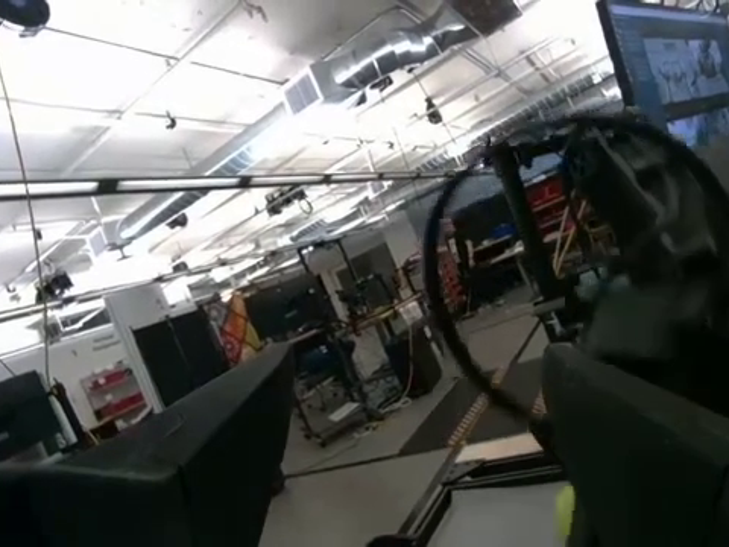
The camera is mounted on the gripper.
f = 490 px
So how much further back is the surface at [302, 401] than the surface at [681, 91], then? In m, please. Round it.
From the camera, the surface at [302, 401] is more distant than the surface at [681, 91] by 3.7 m.
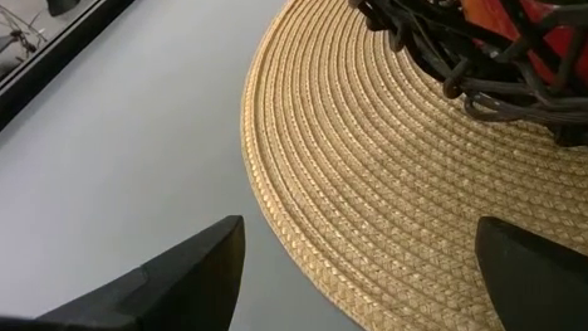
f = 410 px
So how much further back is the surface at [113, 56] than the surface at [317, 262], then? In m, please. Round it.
From the camera, the surface at [113, 56] is more distant than the surface at [317, 262] by 0.2 m.
